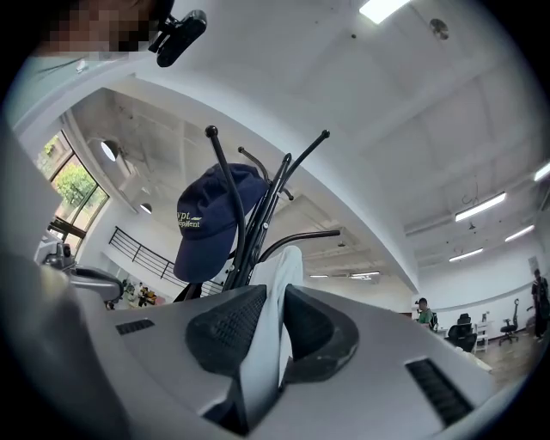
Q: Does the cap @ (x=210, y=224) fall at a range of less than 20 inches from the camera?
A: yes
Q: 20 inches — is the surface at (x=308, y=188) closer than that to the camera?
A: no
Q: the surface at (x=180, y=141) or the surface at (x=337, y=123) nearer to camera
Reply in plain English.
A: The surface at (x=337, y=123) is the nearer one.
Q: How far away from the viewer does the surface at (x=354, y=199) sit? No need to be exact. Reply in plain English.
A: Depth: 48 inches.
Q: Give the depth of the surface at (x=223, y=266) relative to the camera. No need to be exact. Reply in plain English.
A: 9 inches or so.
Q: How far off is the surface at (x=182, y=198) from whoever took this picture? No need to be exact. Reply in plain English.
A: Its depth is about 9 inches.
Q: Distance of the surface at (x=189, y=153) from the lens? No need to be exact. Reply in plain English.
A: It's about 101 inches away.
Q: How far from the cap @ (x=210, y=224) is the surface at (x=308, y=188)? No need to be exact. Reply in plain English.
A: Somewhere around 37 inches.
